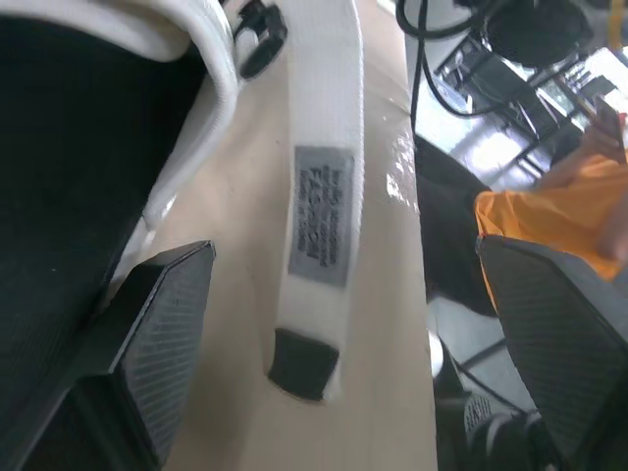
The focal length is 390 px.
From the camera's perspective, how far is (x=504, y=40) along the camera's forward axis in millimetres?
252

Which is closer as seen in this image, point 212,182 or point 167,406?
point 167,406

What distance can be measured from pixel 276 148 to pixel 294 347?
4.32 inches

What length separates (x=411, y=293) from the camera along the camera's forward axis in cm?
19.1

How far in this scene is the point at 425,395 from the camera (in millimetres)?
155

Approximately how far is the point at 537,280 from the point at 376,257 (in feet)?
0.381

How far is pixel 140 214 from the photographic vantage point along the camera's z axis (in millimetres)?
124

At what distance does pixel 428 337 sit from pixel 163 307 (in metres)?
0.140

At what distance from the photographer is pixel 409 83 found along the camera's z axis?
1.310 ft

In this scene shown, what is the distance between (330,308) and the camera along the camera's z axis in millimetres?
122

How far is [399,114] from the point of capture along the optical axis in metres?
0.337

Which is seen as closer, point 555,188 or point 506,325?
point 506,325

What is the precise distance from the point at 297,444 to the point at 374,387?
4.0 cm

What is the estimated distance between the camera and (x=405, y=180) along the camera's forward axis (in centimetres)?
26.5

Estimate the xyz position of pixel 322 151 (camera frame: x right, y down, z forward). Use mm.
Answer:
(2, -22, 108)

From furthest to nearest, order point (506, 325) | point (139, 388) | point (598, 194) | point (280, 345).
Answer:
point (598, 194)
point (280, 345)
point (506, 325)
point (139, 388)

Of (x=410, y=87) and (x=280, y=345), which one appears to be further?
(x=410, y=87)

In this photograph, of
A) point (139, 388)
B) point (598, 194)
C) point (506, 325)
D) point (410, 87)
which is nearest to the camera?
point (139, 388)

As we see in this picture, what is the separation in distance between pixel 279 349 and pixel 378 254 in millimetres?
85

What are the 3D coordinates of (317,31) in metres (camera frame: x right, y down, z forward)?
(0.001, -0.053, 0.103)

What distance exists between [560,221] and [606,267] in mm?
136

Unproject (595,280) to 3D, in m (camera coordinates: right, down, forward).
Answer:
(0.051, 0.009, 0.069)

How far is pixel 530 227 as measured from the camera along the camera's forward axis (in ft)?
3.006
